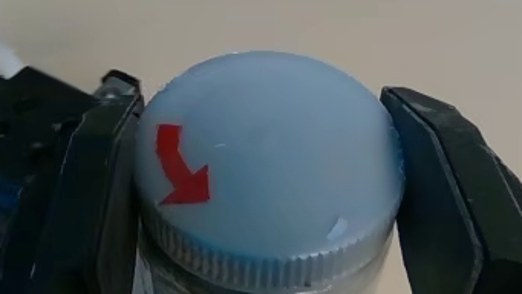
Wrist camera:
Where along the depth axis is the cap, counting from the camera? Tell me briefly.
Answer: Close to 10.7 cm.
For a two-finger grasp, how wide is the cap? Tell me briefly.
Answer: About 4.8 cm.
